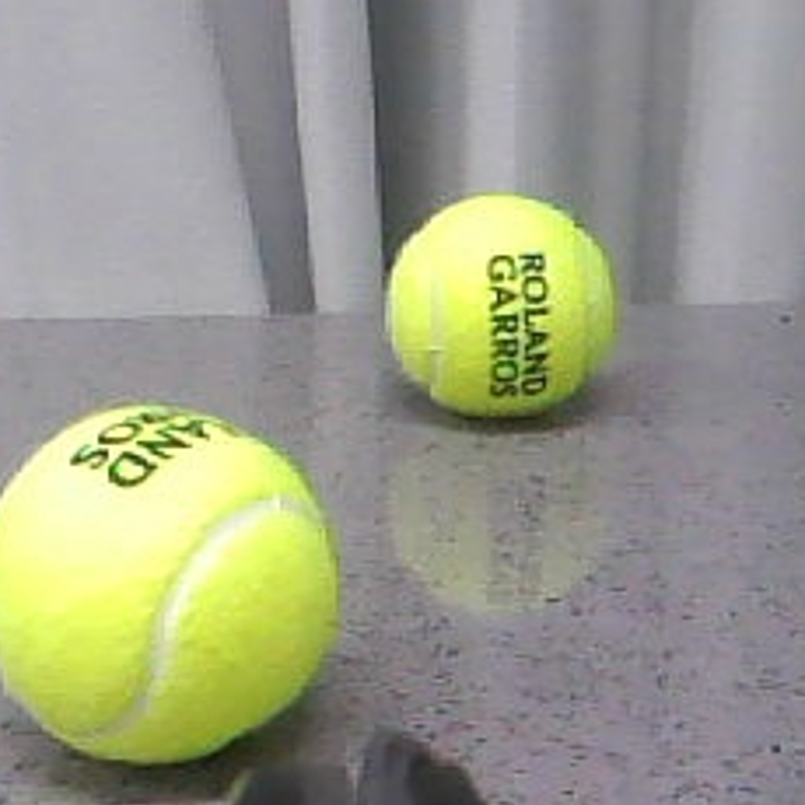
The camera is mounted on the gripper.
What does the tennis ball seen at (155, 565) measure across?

Approximately 66 mm.

